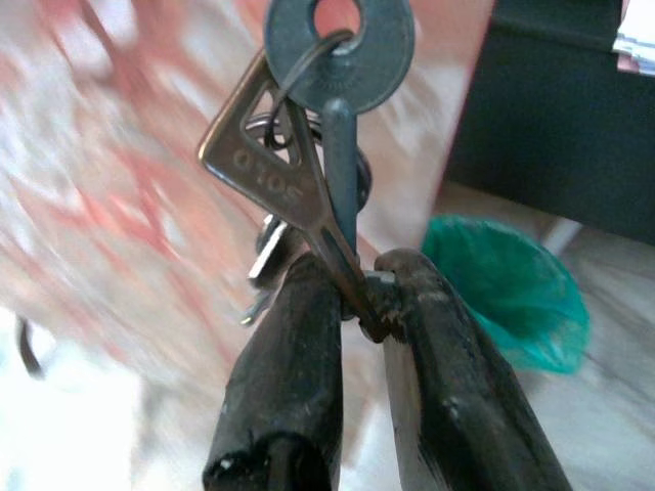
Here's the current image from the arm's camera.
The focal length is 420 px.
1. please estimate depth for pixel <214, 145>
about 7.2cm
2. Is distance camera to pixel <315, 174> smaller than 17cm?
yep
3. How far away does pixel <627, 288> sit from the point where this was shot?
about 94.8cm
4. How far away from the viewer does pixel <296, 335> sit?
about 6.4cm
